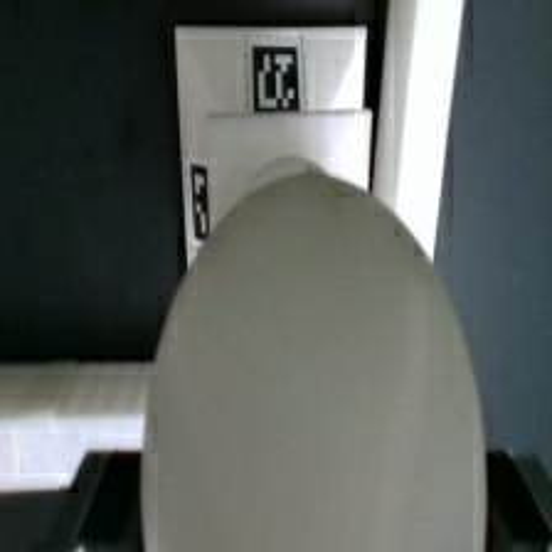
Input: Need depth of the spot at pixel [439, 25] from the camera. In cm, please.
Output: about 16.3 cm
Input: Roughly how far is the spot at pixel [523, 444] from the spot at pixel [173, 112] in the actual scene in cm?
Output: about 24.0 cm
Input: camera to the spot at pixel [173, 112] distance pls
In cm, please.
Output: about 18.6 cm
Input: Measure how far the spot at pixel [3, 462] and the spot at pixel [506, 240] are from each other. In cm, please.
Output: about 26.3 cm
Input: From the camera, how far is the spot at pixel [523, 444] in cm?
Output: about 24.9 cm
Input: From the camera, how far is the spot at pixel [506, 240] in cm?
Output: about 22.1 cm
